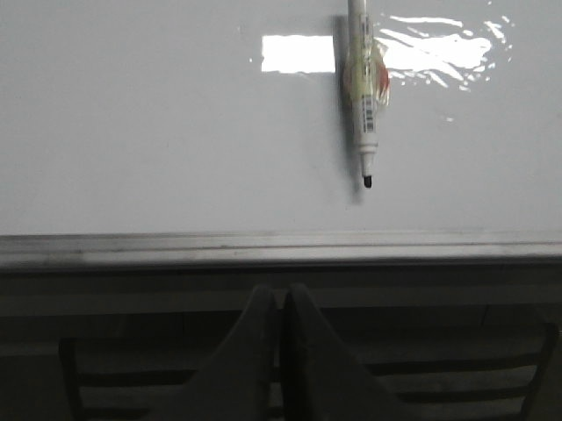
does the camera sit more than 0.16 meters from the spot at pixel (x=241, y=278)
Yes

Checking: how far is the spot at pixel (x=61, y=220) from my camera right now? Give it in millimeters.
253 millimeters

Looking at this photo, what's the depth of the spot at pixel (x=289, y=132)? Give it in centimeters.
27.9 centimeters

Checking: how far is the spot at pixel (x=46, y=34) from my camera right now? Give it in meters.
0.271 meters

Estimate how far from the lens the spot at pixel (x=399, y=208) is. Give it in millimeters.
278 millimeters

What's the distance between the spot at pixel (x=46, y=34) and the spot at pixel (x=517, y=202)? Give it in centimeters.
31.9 centimeters

